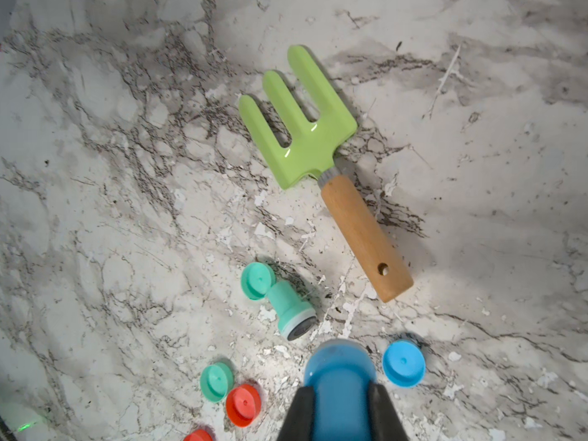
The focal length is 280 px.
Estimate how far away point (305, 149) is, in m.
0.205
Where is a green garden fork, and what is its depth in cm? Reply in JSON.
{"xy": [307, 134], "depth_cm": 20.5}
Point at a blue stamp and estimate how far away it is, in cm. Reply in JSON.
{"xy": [340, 411], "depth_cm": 7.8}
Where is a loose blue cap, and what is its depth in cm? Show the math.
Position in the image: (404, 363)
Edges: (385, 373), (422, 355)
Apparent span = √((422 − 385)² + (373 − 355)²) = 41 px
Actual span ≈ 2.7 cm
Depth = focal length × actual span ÷ apparent span = 280 × 2.7 ÷ 41 = 18.4 cm
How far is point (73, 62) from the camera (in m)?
0.301
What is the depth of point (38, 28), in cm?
32.3
